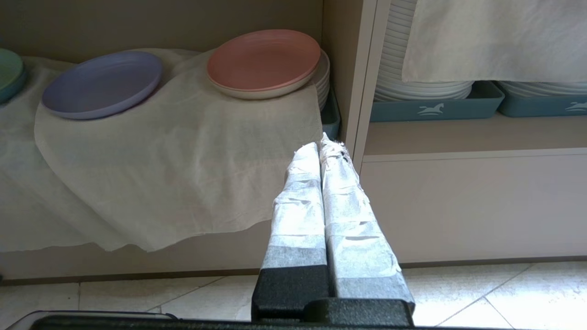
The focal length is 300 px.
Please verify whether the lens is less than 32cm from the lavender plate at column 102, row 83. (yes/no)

No

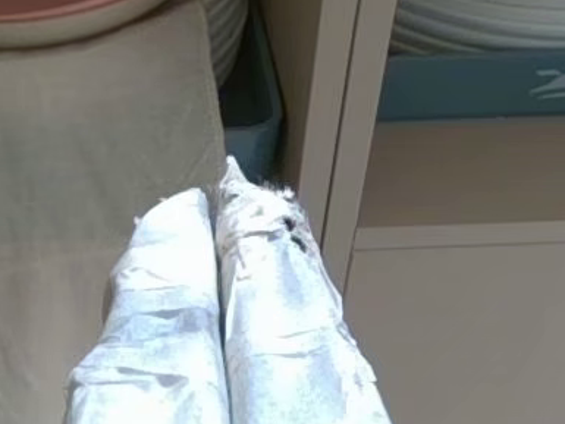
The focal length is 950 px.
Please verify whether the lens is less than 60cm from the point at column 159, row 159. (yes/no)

Yes

